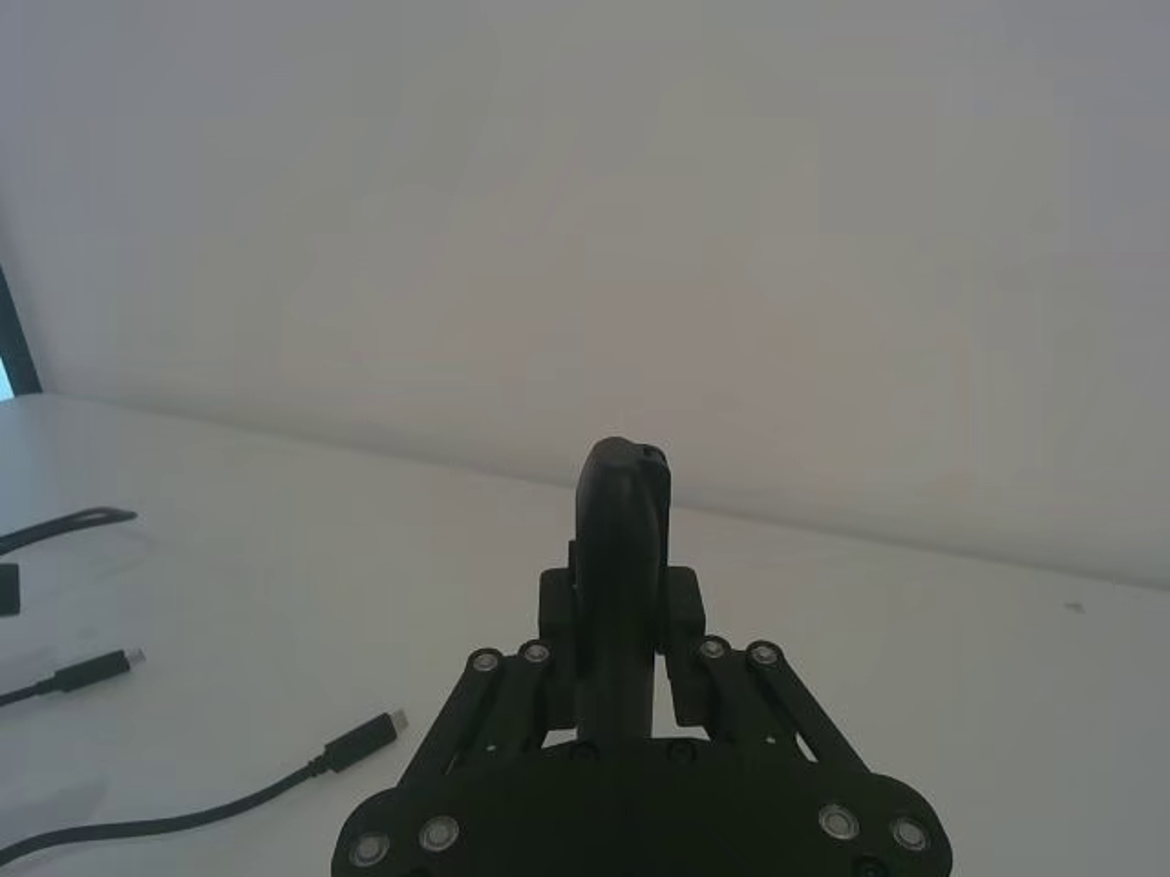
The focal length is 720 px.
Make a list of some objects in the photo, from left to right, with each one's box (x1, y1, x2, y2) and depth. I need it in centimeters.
- black plastic part: [0, 269, 42, 395]; 71.2 cm
- black plastic part: [51, 650, 132, 692]; 34.0 cm
- black plastic part: [322, 713, 399, 773]; 29.5 cm

